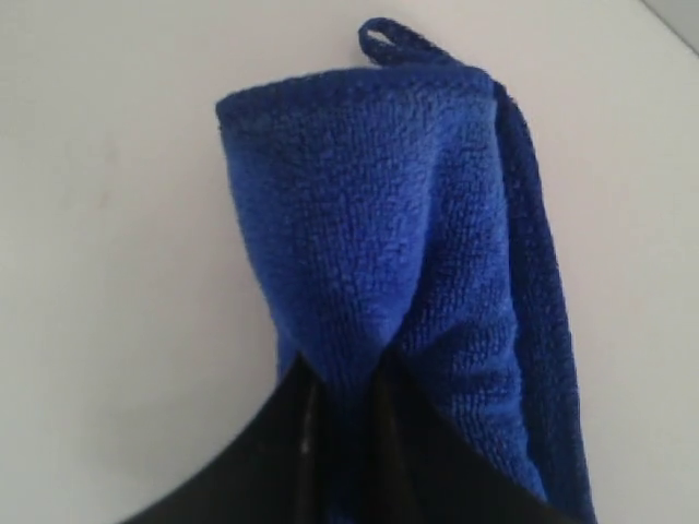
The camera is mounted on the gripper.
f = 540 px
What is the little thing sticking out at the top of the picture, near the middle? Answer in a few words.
A small blue hanging loop
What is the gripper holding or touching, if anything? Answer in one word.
Towel
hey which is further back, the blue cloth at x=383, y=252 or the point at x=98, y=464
the point at x=98, y=464
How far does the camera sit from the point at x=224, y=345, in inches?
5.9 inches
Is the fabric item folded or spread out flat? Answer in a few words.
Folded over
